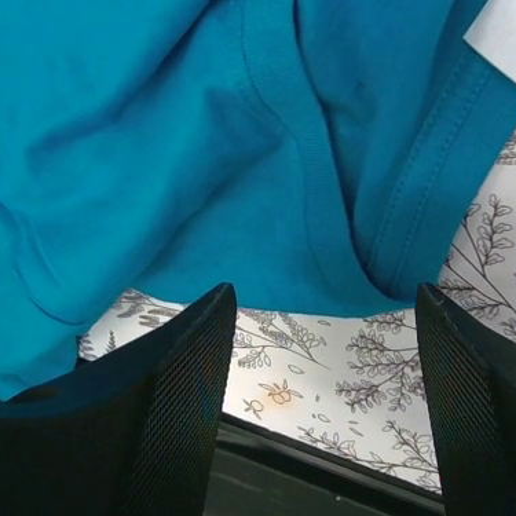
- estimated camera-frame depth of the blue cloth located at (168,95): 16.6 cm
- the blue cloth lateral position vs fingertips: left 4.8 cm
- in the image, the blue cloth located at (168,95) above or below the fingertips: above
